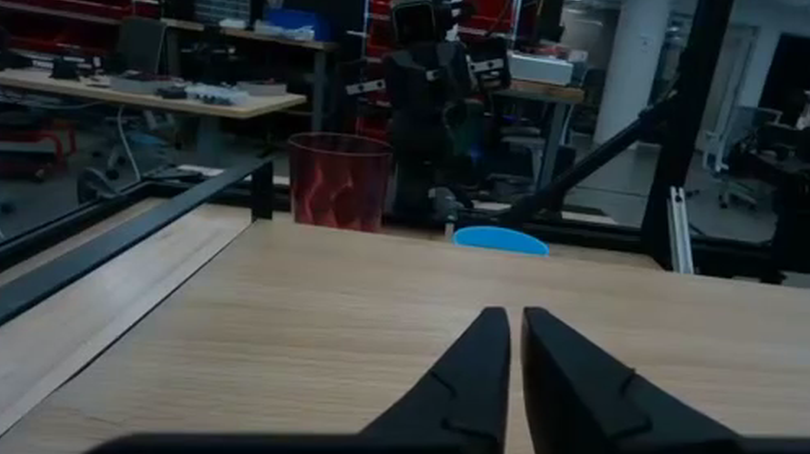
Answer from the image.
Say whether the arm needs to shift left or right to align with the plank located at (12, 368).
Left
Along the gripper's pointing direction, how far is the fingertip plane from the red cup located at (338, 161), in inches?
Approximately 13.0 in
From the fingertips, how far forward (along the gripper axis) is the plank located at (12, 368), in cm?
Approximately 21.7 cm
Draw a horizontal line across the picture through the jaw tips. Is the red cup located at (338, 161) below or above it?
Above
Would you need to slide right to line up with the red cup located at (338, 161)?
No
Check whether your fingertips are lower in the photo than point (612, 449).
No
